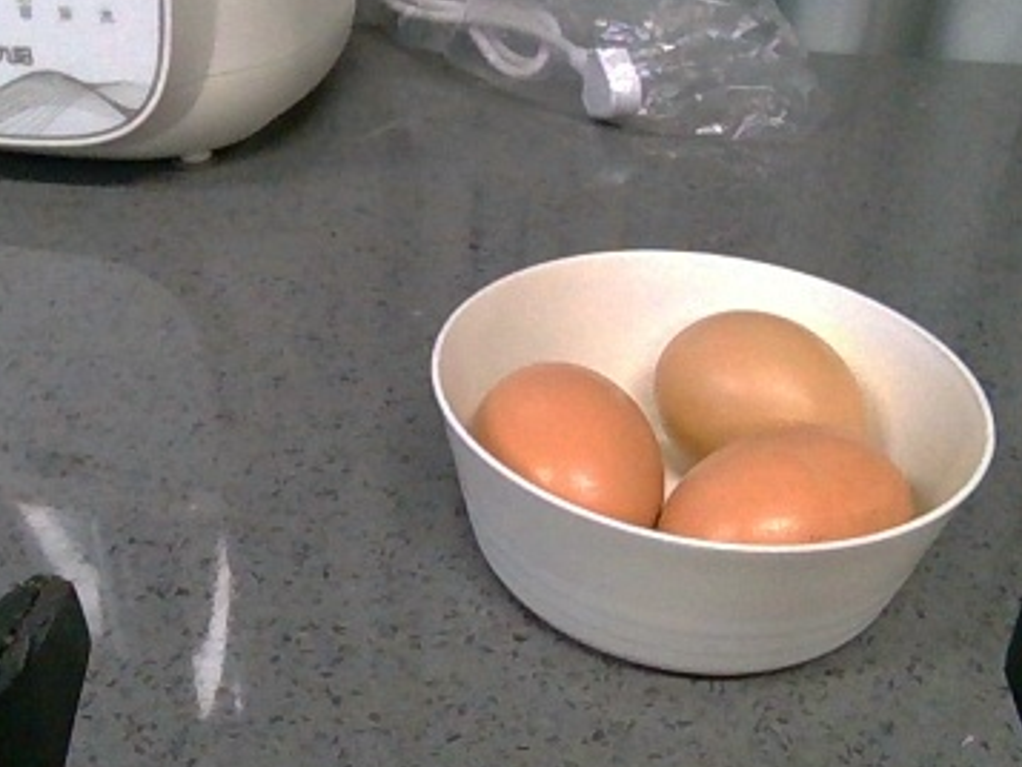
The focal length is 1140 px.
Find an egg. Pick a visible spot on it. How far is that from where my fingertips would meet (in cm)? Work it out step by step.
Where the fingertips would meet: pixel (523, 614), depth ≈ 10.0 cm
Egg: pixel (556, 422), depth ≈ 24.3 cm
Ahead = object depth - fingertip depth = 24.3 - 10.0 = 14.3 cm
Right of the fingertips ≈ 1.8 cm
Down from the fingertips ≈ -0.9 cm
Total distance = sqrt(ahead^2 + right^2 + down^2) = sqrt(14.3^2 + 1.8^2 + (-0.9)^2) = 14.4 cm
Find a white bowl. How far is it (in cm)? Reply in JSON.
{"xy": [657, 599], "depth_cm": 21.4}
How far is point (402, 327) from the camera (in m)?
0.361
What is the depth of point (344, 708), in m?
0.227
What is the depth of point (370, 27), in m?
0.659
